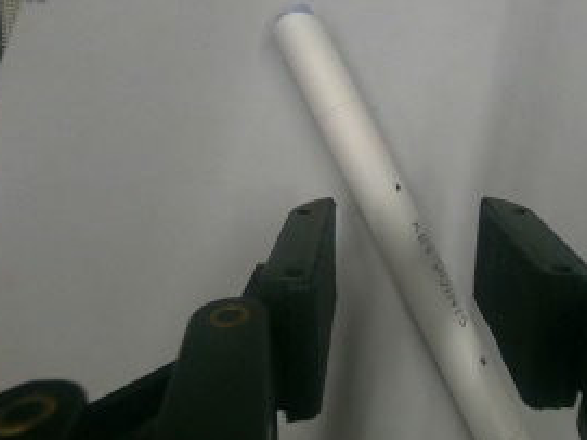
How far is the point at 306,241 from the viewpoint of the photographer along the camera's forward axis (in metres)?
0.081

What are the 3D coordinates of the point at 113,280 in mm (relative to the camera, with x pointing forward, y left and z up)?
(129, 46, -16)

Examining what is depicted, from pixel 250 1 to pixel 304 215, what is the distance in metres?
0.071

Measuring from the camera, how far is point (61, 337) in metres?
0.130

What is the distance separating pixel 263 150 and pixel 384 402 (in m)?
0.074

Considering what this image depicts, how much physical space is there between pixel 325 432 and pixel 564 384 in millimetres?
73

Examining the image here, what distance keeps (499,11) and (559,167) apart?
48mm

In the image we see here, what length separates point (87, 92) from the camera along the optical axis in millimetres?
131

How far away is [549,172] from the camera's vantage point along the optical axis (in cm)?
12.3

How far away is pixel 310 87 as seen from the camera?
0.120 meters

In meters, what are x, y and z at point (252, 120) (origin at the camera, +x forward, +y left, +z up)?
(0.128, 0.011, 0.027)

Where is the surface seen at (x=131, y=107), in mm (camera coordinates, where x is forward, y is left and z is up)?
(130, 42, 30)

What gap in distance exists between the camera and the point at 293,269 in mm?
72

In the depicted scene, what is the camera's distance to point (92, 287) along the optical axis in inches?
5.10

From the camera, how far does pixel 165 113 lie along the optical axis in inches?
5.11

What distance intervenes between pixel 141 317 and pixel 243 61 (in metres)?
0.073

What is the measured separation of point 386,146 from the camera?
0.120 metres

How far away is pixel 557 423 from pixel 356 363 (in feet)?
0.183
